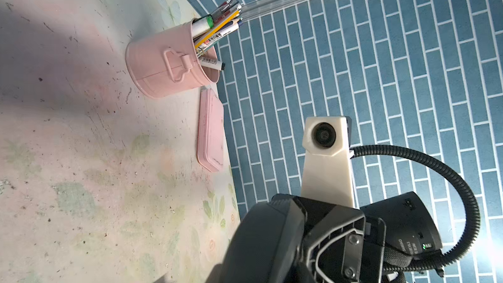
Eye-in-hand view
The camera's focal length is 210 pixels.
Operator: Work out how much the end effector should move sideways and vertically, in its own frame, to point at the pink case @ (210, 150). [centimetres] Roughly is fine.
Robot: 11 cm left, 14 cm down.
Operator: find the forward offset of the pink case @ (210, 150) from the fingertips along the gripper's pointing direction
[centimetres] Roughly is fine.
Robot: Approximately 37 cm.
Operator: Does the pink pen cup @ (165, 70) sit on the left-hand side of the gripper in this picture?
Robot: Yep.
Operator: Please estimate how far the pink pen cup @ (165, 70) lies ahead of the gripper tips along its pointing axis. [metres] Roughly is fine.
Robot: Approximately 0.27 m.
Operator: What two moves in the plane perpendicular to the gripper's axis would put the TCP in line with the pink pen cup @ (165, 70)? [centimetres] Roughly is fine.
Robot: 14 cm left, 4 cm up.
